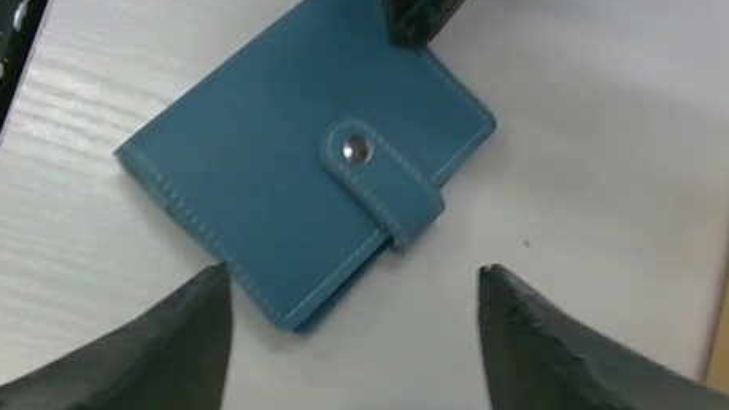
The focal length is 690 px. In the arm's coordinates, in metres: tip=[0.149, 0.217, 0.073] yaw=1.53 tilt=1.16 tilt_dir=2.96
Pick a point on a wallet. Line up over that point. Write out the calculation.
Wallet: pixel (296, 161)
Where the gripper would land: (303, 299)
Offset right in the image ≈ -0.003 m
Offset up in the image ≈ 0.040 m
Image right, in the arm's axes = (cos(yaw), sin(yaw)) = (cos(1.53), sin(1.53)) = (0.041, 0.999)
Image up, in the arm's axes = (-sin(yaw), cos(yaw)) = (-0.999, 0.041)
Move = offset right × image right + offset up × image up = -0.003 × (0.041, 0.999) + 0.040 × (-0.999, 0.041) = (-0.040, -0.001) m
New position = tip + move = (0.149, 0.217) + (-0.040, -0.001) = (0.109, 0.216) m
Length of the move = √((-0.040)² + (-0.001)²) = 0.040 m
Lined up before the move (within 0.02 m)? 0.040 ≥ 0.02, so no
